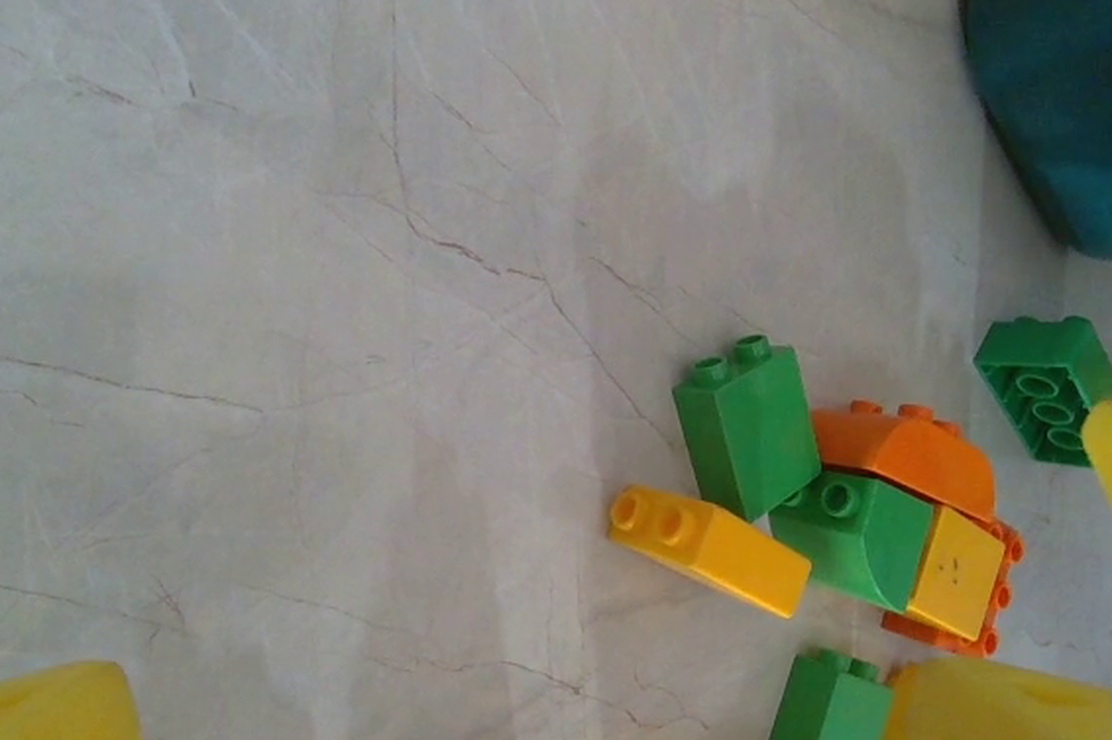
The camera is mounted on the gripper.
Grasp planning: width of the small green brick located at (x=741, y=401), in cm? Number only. 3.4
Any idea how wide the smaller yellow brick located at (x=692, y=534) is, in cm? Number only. 1.7
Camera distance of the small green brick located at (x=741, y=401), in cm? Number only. 19.5
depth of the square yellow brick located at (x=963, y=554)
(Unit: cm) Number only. 22.5
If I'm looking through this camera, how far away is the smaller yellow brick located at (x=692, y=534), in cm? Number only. 17.3
